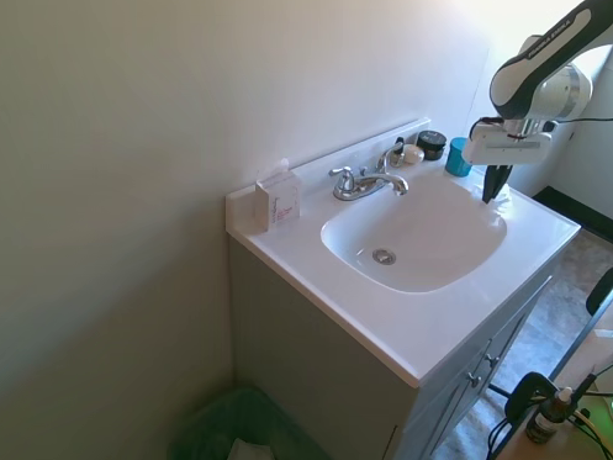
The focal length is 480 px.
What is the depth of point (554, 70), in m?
0.746
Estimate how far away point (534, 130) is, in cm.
95.8
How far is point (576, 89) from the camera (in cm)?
81.9
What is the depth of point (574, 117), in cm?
85.8
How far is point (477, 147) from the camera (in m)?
0.964
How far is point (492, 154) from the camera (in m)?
0.989
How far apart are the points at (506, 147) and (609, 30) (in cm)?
33.7
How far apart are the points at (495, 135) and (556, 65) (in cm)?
23.2
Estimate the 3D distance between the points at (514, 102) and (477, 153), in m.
0.177
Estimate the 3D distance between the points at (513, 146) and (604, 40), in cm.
32.4
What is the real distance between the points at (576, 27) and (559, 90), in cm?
13.0
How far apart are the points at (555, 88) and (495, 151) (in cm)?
19.5
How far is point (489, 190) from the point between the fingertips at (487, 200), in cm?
3.7
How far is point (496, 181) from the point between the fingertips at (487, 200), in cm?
5.4
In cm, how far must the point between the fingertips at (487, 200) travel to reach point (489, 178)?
6.1
